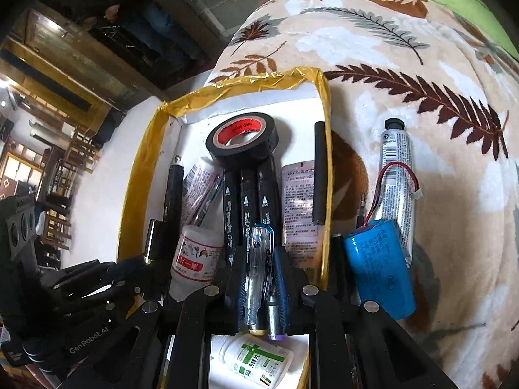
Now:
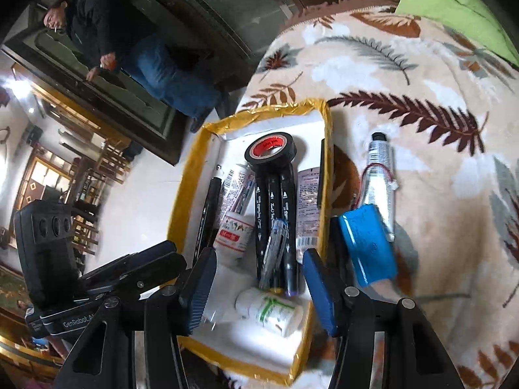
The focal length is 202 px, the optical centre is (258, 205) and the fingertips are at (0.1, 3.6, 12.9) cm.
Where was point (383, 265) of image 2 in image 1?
[400, 299]
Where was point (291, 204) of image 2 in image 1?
[274, 215]
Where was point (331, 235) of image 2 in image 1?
[331, 261]
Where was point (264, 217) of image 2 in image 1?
[236, 233]
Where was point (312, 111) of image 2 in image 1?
[302, 85]
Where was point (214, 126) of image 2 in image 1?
[171, 106]
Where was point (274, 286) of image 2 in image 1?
[254, 328]
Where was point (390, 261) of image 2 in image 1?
[408, 294]
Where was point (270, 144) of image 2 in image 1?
[242, 129]
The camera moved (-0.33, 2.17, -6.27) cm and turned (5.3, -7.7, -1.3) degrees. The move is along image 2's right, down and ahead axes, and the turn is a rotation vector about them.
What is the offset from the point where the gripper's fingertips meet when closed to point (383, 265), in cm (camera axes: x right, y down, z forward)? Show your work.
Same point in image 1: (400, 299)
Lens distortion: too large to triangulate
Estimated depth: about 13.6 cm
Right of the camera: about 10.1 cm
Down from the camera: about 4.9 cm
Offset = (right, down, depth) - fingertips = (10.1, 4.9, 13.6) - (0.1, 3.6, 12.9) = (10.0, 1.3, 0.7) cm
Between the fingers? no
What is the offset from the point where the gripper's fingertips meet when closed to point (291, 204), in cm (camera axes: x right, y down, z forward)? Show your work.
Same point in image 1: (274, 215)
Lens distortion: small
Without the rotation = (274, 215) rotated by (-5.3, 7.7, 1.3) degrees = (302, 235)
Shift in y = 235 - 204 = 31 px
Pixels from centre = 235 - 205 = 30 px
Depth = (focal length * move down - pixels from centre * move ahead) / shift = (202 * 2.17 - 30 * (-6.27)) / 31 = (438.34 - (-188.1)) / 31 = 626.44 / 31 = 20.2 cm
Right of the camera = (x - centre x) * depth / focal length = (291 - 258) * 20.2 / 202 = 3.3 cm
Down from the camera = (y - centre y) * depth / focal length = (204 - 205) * 20.2 / 202 = -0.1 cm
Offset = (right, down, depth) - fingertips = (3.3, -0.1, 20.2) - (0.1, 3.6, 12.9) = (3.2, -3.7, 7.3) cm
Between the fingers? no
